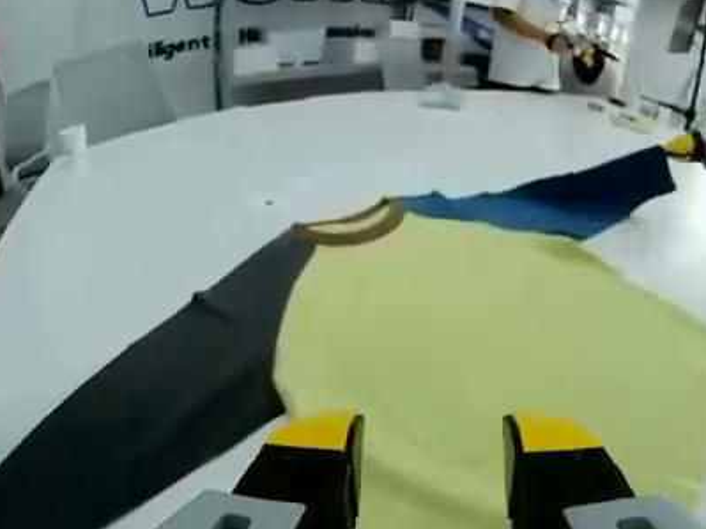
1. depth of the point at x=696, y=206 relative to the point at x=361, y=257, how much more
(Unit: cm)
13.1
2. Find which of the point at x=683, y=338 and the point at x=260, y=36 lies farther from the camera.
point at x=260, y=36
3. So how far away from us is the point at x=262, y=128 in this picture in cm?
76.2
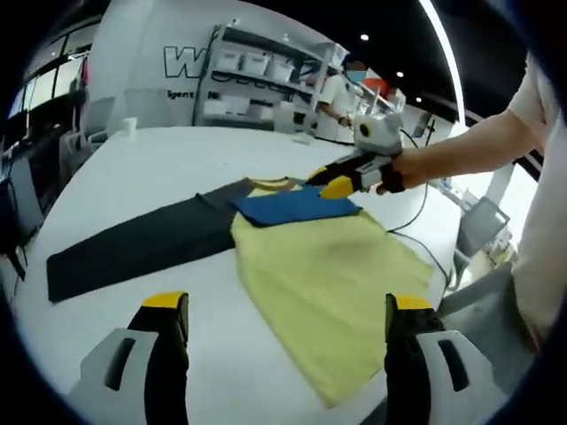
4. depth of the point at x=270, y=148 relative to the point at x=286, y=196, how much more
(Unit: cm)
35.2
5. Find which of the point at x=190, y=191 and the point at x=410, y=219 lies farther from the camera.
point at x=410, y=219
6. So how far away from us is the point at x=182, y=83 in this picture in cm?
173.4
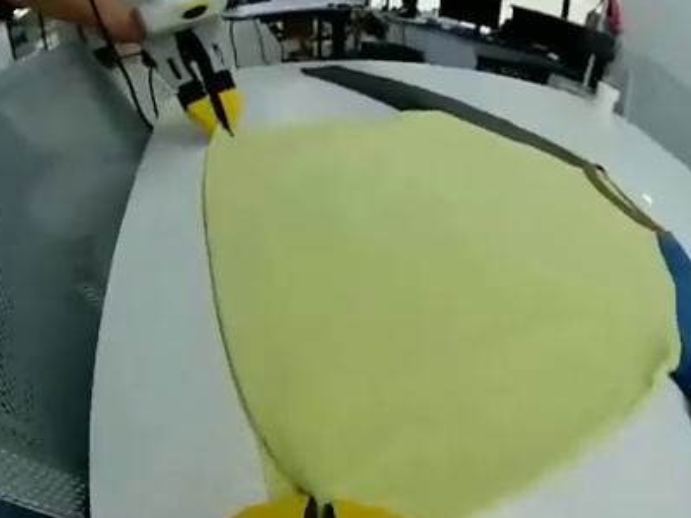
7. depth of the point at x=360, y=182 relative to the point at x=507, y=280, how much more
(Unit: cm)
7.1
8. Find which of the point at x=451, y=513 and the point at x=541, y=220 lies farther from the camera.
point at x=541, y=220
9. So how far away from us is the point at x=588, y=468 in this picture in cm?
11.7
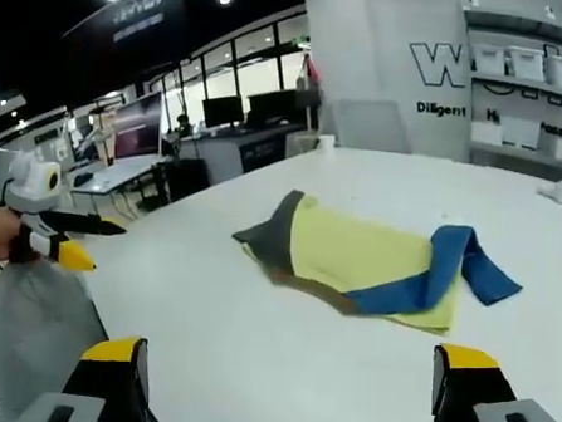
10. Find which of the point at x=278, y=416 and the point at x=397, y=155 lies farther from the camera.
point at x=397, y=155
11. So how far away from us is the point at x=198, y=72 in this picture in cm?
483.1
